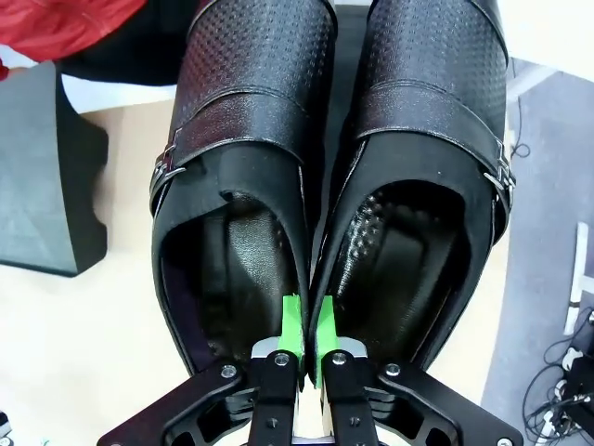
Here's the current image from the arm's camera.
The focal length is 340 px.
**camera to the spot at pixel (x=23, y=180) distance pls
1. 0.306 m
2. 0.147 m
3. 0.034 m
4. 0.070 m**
1.

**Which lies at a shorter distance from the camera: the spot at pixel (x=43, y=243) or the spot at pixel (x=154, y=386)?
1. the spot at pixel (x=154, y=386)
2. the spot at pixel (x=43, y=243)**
2.

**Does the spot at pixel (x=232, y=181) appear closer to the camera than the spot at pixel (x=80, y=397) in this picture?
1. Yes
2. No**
1.

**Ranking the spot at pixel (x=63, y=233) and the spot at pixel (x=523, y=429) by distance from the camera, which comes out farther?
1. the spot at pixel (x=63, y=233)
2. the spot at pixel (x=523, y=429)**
2.

